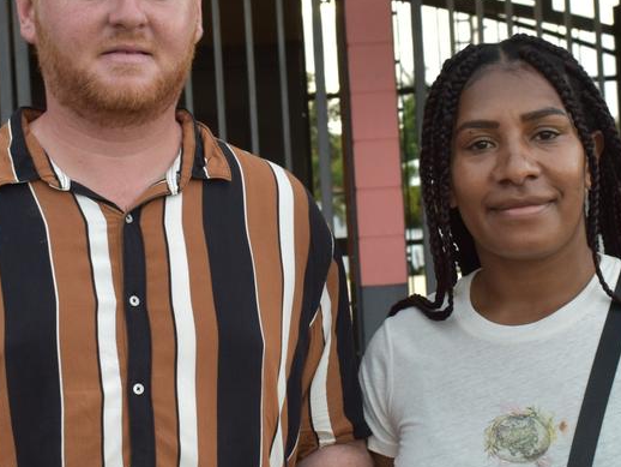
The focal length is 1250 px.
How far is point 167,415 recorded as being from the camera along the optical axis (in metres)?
1.69

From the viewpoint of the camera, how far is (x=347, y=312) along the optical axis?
6.45 ft

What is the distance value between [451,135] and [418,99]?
3.54m

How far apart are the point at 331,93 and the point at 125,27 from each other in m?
8.37

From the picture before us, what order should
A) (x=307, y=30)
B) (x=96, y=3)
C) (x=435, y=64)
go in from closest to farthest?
1. (x=96, y=3)
2. (x=435, y=64)
3. (x=307, y=30)

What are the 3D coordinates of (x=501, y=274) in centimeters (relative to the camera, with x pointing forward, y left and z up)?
(189, -29, -6)

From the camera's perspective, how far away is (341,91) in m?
6.02

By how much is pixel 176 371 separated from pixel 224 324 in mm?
97

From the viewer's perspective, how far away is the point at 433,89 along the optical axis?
201cm

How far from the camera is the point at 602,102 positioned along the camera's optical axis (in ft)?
6.42

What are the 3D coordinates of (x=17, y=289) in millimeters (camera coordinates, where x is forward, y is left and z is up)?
(1681, 397, -76)

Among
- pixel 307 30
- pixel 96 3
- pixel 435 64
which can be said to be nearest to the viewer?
pixel 96 3

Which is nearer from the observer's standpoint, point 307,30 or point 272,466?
point 272,466

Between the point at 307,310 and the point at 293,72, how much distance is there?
32.4 ft

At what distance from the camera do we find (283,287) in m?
1.83

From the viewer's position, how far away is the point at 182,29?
1.75 m

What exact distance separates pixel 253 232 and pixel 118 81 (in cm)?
31

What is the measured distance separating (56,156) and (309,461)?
23.4 inches

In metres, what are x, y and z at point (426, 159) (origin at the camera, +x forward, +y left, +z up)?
(2.02, -0.19, 0.12)

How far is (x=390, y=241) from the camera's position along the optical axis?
5.74 metres

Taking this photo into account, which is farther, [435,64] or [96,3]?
[435,64]

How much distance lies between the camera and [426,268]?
575 centimetres
